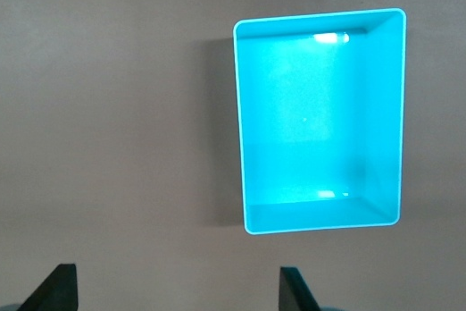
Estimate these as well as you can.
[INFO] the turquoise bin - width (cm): 24.6
